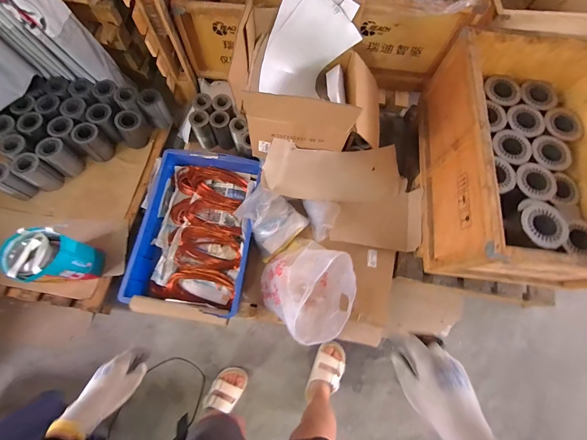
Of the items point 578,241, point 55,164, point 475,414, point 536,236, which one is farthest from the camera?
point 55,164

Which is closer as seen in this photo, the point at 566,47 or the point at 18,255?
the point at 18,255

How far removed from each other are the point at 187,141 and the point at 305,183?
0.655m

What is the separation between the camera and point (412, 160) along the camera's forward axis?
153.9cm

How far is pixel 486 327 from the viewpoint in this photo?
138.2cm

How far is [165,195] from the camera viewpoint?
129.3 cm

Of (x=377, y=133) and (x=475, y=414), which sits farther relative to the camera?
(x=377, y=133)

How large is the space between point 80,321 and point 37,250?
0.484 meters

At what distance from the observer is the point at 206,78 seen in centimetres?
160.8

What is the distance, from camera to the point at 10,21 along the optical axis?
3.510 feet

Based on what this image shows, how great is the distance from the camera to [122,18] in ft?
4.220

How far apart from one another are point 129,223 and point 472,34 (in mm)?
1630

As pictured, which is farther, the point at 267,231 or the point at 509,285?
the point at 509,285

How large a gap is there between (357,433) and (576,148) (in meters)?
1.568

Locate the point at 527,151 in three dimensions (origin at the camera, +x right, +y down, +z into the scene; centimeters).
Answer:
(93.4, -27.6, 116.2)

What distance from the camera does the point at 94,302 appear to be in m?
1.212

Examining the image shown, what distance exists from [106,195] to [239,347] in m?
1.012

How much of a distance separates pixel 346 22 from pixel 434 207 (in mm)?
797

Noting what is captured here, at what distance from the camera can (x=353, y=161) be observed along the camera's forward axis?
47.20 inches

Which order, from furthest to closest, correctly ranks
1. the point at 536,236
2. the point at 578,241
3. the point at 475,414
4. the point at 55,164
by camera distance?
the point at 55,164
the point at 578,241
the point at 536,236
the point at 475,414

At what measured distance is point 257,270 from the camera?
1.286m

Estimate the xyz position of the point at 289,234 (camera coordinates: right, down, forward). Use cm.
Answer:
(-1.6, 6.0, 127.6)

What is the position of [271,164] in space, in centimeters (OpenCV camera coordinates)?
(-9.0, -22.8, 116.3)
